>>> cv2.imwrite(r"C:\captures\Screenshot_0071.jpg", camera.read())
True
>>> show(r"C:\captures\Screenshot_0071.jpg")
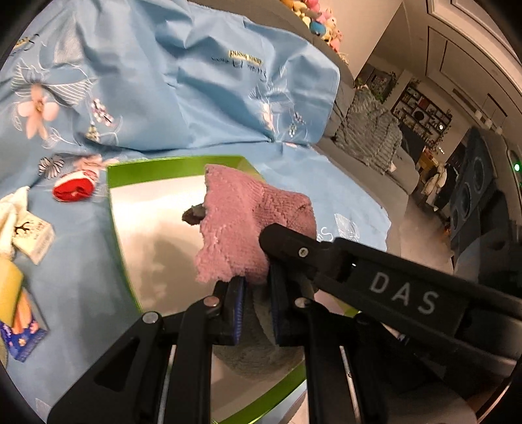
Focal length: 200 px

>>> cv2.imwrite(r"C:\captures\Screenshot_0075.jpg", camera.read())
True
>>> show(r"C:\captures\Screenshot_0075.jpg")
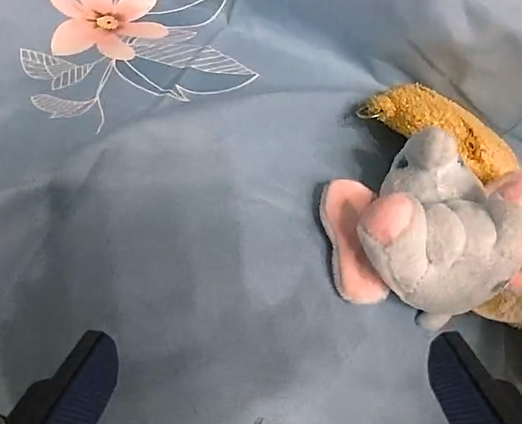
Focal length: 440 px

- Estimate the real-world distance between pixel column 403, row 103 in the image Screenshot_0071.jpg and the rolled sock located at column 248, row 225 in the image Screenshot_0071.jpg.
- 4897 mm.
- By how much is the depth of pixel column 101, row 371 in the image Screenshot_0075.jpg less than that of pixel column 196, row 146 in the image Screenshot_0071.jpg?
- 295 mm.
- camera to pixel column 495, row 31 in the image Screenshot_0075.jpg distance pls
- 275 mm.
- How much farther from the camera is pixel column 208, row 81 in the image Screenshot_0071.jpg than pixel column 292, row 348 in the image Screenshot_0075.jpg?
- 143 mm.
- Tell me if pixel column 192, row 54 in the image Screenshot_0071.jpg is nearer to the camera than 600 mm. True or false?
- True.
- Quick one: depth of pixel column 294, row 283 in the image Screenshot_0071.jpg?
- 89 mm.
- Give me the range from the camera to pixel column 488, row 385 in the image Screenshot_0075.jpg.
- 81 mm.
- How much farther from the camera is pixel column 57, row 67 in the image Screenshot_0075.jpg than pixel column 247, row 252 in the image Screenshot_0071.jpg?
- 164 mm.
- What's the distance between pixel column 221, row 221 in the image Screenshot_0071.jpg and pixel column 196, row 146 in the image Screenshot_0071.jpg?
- 341 mm.
